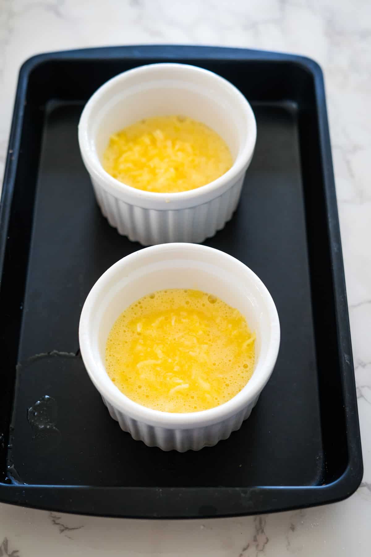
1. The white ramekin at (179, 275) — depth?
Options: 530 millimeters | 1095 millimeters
530 millimeters
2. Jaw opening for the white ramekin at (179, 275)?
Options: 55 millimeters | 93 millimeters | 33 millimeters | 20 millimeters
93 millimeters
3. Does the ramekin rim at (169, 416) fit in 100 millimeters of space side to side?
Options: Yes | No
Yes
